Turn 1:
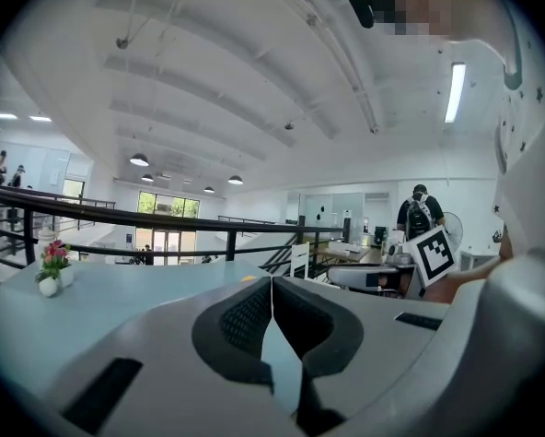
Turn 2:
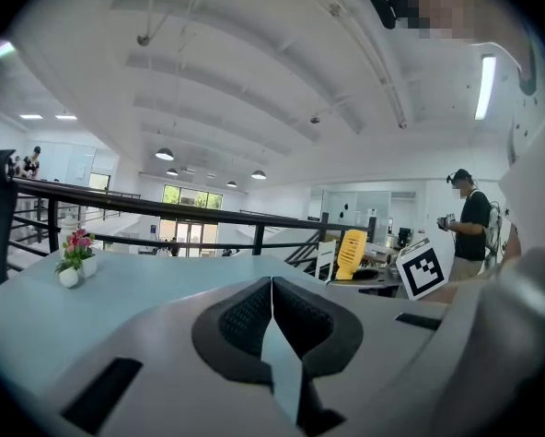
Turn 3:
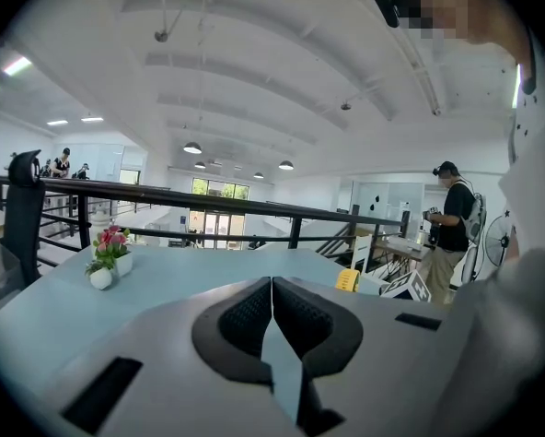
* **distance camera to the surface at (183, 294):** 1.1 feet
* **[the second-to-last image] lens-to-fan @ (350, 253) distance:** 0.7 feet
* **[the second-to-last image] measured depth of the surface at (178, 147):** 15.4 feet
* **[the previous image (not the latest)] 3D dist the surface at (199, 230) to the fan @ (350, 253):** 26.2 feet
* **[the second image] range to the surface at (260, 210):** 21.6 feet
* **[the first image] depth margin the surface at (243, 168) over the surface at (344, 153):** 9.7 feet
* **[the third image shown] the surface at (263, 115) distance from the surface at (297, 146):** 7.0 feet
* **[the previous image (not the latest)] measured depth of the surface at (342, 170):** 12.2 feet
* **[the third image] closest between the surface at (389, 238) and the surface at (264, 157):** the surface at (389, 238)
